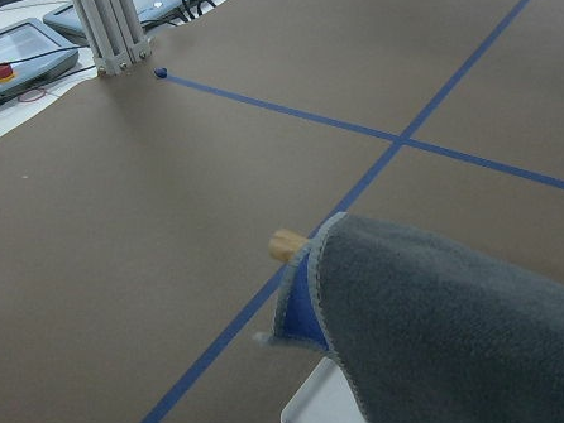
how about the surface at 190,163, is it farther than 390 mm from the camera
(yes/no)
yes
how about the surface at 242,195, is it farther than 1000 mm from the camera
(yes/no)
no
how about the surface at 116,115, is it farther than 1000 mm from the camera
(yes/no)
no
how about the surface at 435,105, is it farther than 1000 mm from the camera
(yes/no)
no
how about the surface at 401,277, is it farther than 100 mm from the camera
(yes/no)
yes
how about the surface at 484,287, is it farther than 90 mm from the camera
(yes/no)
yes
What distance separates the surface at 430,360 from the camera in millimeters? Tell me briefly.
I'd estimate 238 mm.
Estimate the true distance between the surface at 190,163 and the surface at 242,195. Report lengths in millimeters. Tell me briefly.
Roughly 78 mm in a straight line.
